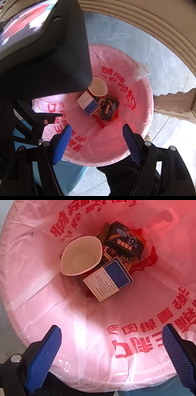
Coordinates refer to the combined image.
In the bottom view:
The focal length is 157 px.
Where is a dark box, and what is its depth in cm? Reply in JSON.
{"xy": [125, 241], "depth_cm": 32.0}
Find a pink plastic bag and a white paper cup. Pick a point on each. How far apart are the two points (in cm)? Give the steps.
Pink plastic bag: pixel (31, 286), depth ≈ 14.6 cm
White paper cup: pixel (80, 259), depth ≈ 26.7 cm
Gap in the image plane ≈ 5.5 cm
Depth gap = 26.7 − 14.6 = 12.1 cm
Total distance = √(gap in the image plane² + depth gap²) = √(5.5² + 12.1²) = 13.3 cm
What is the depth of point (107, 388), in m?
0.146
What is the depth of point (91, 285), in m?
0.320
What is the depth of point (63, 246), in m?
0.229
